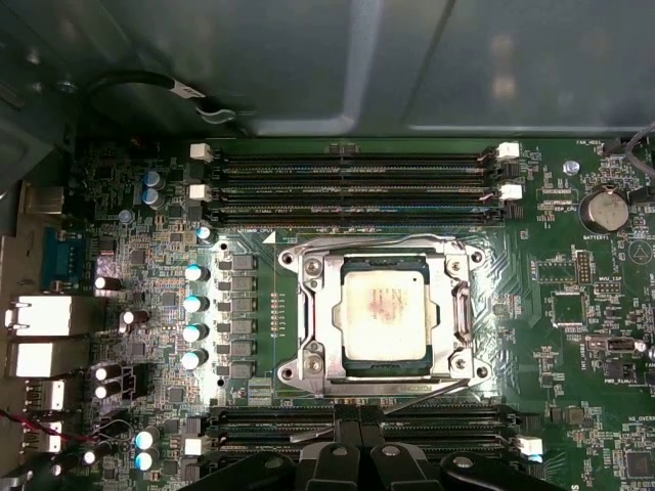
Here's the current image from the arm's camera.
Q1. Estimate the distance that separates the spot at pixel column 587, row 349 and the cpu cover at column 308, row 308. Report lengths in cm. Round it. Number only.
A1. 14

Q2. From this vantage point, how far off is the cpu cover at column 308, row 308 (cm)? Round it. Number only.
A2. 20

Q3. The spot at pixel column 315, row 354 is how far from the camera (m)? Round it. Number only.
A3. 0.19

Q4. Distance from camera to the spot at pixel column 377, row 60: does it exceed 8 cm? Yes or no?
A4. Yes.

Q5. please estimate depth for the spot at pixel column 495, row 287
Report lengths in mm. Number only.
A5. 201

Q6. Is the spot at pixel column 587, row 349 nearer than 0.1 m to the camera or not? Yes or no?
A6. No.

